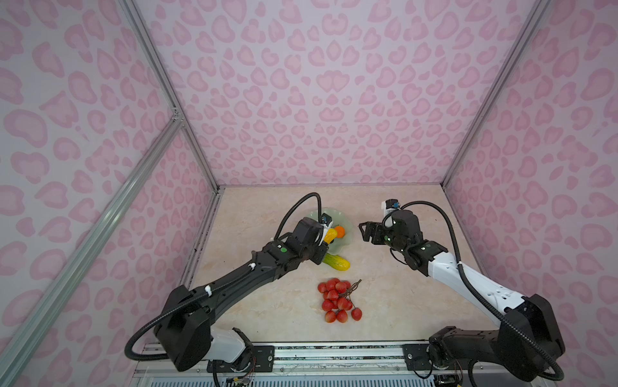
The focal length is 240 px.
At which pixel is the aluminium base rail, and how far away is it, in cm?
(373, 359), 75.8 cm
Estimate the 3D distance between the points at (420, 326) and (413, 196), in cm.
60.9
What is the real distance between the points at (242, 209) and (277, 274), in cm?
66.5
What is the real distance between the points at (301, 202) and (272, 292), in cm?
45.9
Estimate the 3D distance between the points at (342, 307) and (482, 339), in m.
0.393
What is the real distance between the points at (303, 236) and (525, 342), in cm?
46.4
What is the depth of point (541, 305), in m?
0.425
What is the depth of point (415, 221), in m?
0.632
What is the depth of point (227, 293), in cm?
46.0
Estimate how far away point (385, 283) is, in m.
0.907
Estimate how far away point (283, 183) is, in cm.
126.3
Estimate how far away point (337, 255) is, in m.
0.945
